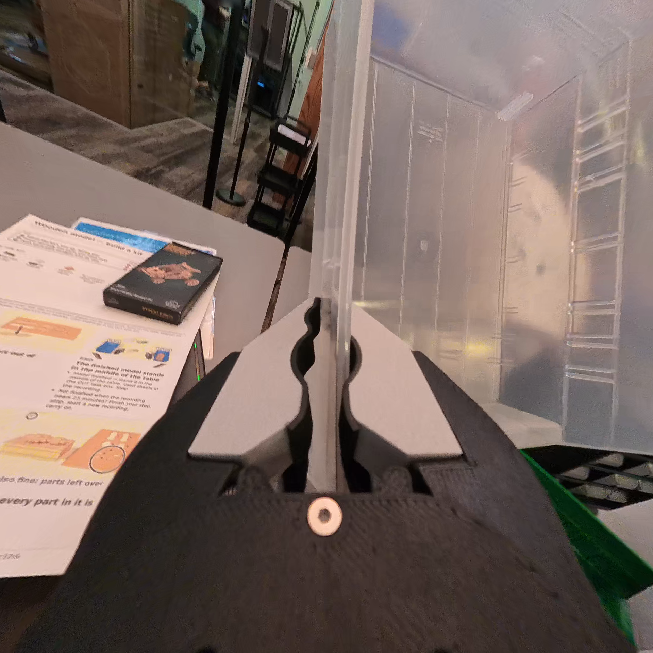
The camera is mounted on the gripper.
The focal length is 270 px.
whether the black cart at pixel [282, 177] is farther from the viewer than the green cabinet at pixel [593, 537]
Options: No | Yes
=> Yes
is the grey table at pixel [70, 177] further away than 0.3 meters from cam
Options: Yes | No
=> Yes
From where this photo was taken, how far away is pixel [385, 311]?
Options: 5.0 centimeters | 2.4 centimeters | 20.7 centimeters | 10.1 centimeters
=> 20.7 centimeters
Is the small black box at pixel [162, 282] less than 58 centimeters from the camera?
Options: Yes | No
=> Yes
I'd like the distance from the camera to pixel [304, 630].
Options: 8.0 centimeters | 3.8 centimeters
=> 3.8 centimeters
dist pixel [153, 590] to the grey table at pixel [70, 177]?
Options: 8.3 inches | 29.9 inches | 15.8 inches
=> 29.9 inches
